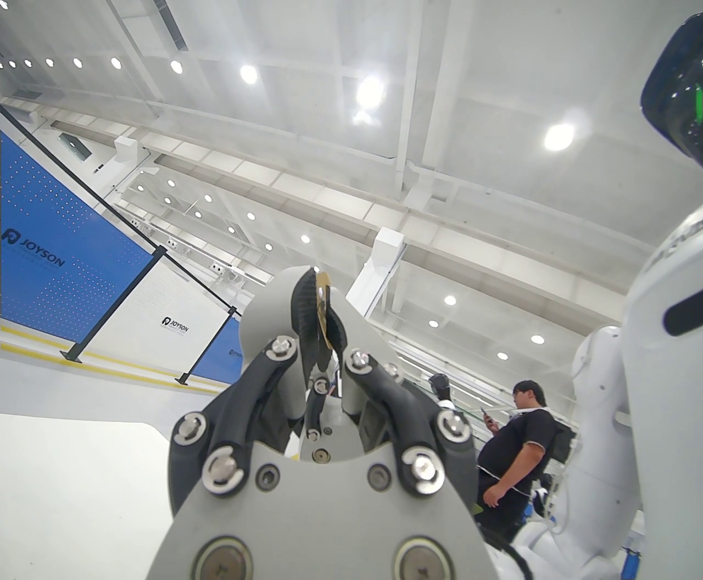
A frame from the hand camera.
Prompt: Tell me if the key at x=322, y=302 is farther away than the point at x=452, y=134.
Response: no

